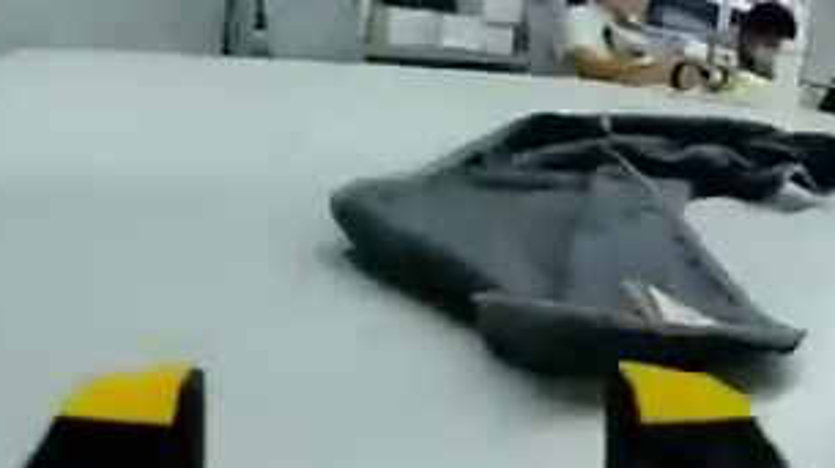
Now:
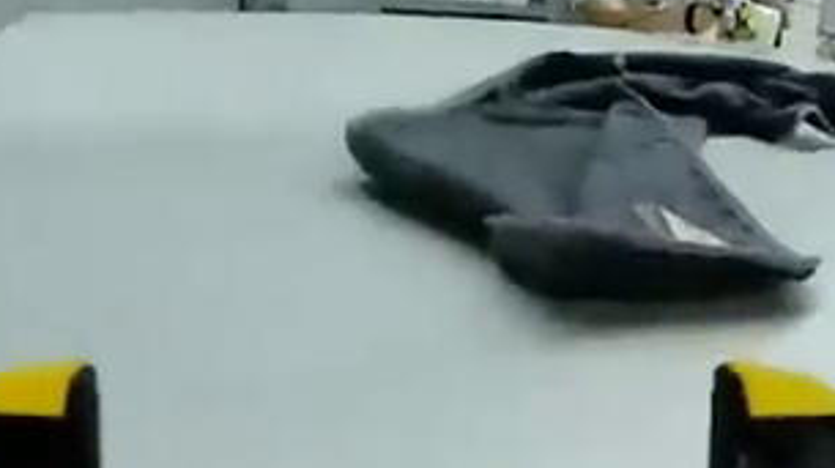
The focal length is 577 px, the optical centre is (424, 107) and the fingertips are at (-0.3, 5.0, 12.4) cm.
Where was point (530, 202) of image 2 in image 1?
[517, 279]
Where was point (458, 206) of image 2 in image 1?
[445, 281]
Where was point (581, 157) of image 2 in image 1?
[567, 225]
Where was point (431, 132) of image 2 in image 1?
[416, 202]
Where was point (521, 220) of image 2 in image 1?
[508, 298]
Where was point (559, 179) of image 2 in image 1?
[546, 252]
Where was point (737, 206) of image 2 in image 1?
[722, 274]
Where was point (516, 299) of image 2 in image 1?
[502, 375]
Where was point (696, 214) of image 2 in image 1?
[684, 291]
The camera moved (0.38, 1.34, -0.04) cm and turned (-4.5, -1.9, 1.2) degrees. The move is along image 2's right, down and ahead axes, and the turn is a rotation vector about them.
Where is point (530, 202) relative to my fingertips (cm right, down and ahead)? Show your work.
Match in image 1: (517, 279)
Lens distortion: too large to triangulate
Estimated depth ≈ 27.6 cm
Right of the camera = (x - centre x) * depth / focal length = (530 - 424) * 27.6 / 577 = 5.1 cm
Down from the camera = (y - centre y) * depth / focal length = (202 - 107) * 27.6 / 577 = 4.5 cm
From the fingertips = (right, down, depth) - fingertips = (5.1, 4.5, 27.6) - (-0.3, 5.0, 12.4) = (5.4, -0.5, 15.2) cm
Between the fingers? no
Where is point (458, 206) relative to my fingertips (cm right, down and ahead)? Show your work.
Match in image 1: (445, 281)
Lens distortion: too large to triangulate
Estimated depth ≈ 29.4 cm
Right of the camera = (x - centre x) * depth / focal length = (458 - 424) * 29.4 / 577 = 1.7 cm
Down from the camera = (y - centre y) * depth / focal length = (206 - 107) * 29.4 / 577 = 5.0 cm
From the fingertips = (right, down, depth) - fingertips = (1.7, 5.0, 29.4) - (-0.3, 5.0, 12.4) = (2.0, 0.0, 17.0) cm
Between the fingers? no
